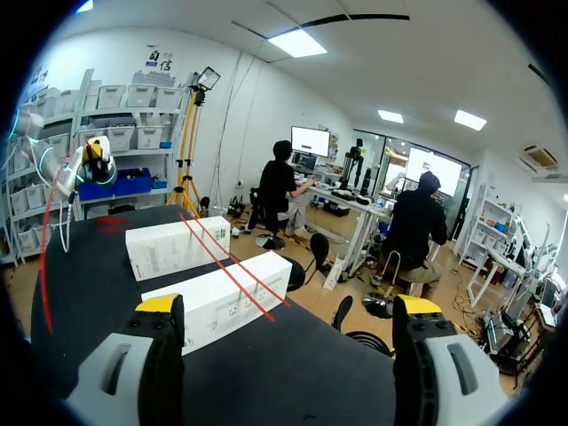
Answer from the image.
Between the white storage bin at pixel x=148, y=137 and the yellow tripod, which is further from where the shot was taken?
The yellow tripod.
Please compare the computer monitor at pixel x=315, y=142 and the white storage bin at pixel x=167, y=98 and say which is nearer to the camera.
The white storage bin.
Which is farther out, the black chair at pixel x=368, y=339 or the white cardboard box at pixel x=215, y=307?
The black chair.
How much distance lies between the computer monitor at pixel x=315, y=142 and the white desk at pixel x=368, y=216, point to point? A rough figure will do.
125 cm.
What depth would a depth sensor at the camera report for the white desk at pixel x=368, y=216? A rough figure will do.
169 cm.
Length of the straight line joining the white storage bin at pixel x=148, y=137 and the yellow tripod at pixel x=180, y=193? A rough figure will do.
73 cm.
